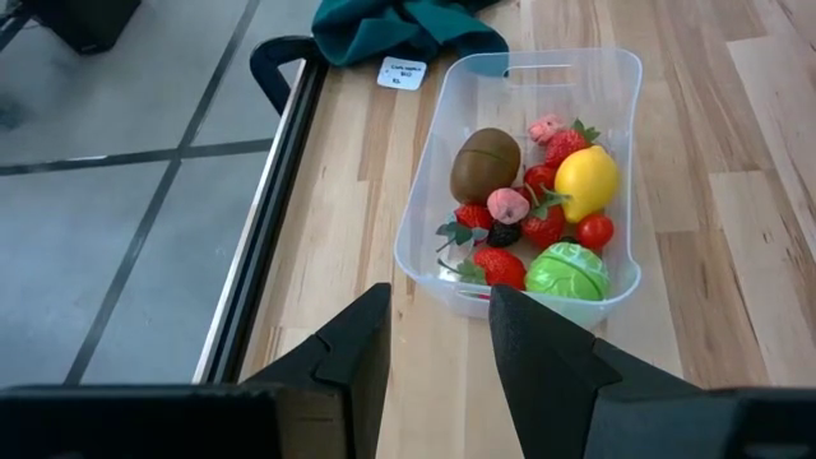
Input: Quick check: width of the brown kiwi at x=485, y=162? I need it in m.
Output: About 0.050 m.
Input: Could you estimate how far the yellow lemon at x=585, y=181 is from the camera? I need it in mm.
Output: Around 282 mm.
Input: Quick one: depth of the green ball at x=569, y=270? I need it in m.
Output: Somewhere near 0.241 m.
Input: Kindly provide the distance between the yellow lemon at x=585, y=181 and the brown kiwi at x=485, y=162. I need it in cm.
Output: About 7.2 cm apart.
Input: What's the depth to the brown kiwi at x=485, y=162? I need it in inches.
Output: The camera is 12.2 in from the brown kiwi at x=485, y=162.
